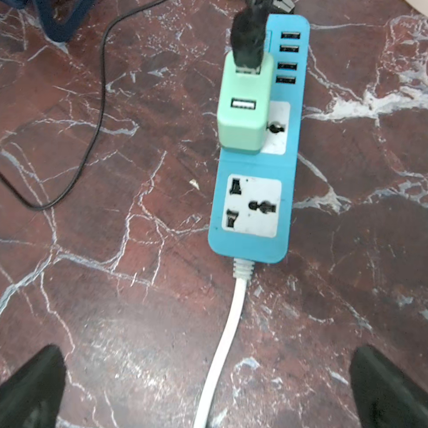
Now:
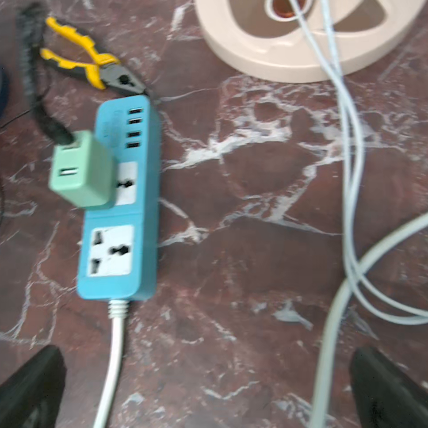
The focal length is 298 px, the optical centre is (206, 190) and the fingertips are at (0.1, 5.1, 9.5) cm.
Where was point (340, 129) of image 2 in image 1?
out of view
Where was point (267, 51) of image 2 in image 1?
out of view
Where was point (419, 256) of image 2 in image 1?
out of view
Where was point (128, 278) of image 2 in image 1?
[273, 243]
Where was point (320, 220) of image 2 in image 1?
out of view
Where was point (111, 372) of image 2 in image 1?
[227, 332]
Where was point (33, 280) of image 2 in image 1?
[135, 212]
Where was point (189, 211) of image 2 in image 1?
[330, 174]
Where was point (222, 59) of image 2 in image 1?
out of view
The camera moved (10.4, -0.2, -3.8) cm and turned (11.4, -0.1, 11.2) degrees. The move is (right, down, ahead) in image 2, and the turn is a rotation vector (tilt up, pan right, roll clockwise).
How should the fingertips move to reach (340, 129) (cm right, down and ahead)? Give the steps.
Same point in image 1: out of view, so can't triangulate
Estimated depth ~ 24.8 cm
Right of the camera ~ 11.2 cm
Down from the camera ~ -4.7 cm
Offset = (right, down, depth) - fingertips = (11.2, -4.7, 24.8) - (0.1, 5.1, 9.5) = (11.1, -9.8, 15.3) cm
Would the fingertips close on that exact spot? no
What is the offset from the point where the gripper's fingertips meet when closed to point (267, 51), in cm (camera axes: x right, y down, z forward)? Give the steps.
Same point in image 1: out of view, so can't triangulate
Estimated depth ~ 26.3 cm
Right of the camera ~ 5.4 cm
Down from the camera ~ -11.4 cm
Offset = (right, down, depth) - fingertips = (5.4, -11.4, 26.3) - (0.1, 5.1, 9.5) = (5.3, -16.5, 16.8) cm
Would the fingertips close on that exact spot? no
